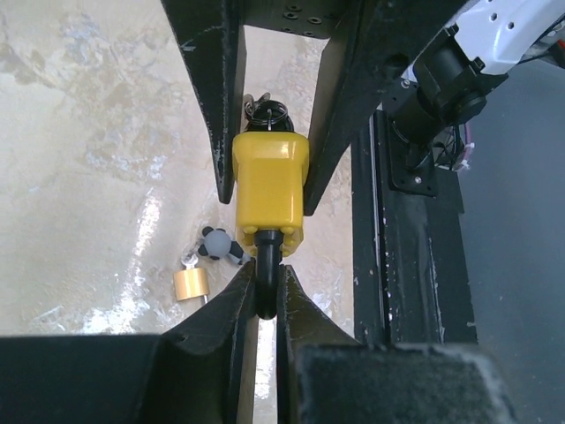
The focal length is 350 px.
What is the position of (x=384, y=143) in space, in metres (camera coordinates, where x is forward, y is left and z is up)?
(0.468, -0.131, 0.097)

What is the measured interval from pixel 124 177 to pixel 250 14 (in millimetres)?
254

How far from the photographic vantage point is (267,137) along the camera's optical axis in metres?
0.120

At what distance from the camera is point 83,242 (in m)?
0.306

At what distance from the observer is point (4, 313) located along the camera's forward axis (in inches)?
10.55

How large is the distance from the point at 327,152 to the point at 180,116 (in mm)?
307

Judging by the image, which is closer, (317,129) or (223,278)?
(317,129)

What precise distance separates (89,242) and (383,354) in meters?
0.333

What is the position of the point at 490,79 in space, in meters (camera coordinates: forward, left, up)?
(0.353, -0.210, 0.141)

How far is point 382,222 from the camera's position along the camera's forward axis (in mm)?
418

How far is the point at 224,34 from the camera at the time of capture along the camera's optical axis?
97 mm

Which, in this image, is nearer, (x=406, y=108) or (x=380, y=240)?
(x=380, y=240)

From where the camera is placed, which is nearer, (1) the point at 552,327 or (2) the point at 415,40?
(2) the point at 415,40

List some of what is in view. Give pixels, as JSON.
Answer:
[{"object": "key ring", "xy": [267, 111]}]

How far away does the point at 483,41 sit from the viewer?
1.098 ft

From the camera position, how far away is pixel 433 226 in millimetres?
432

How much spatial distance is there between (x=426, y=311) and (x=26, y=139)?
0.447m

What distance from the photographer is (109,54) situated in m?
0.392
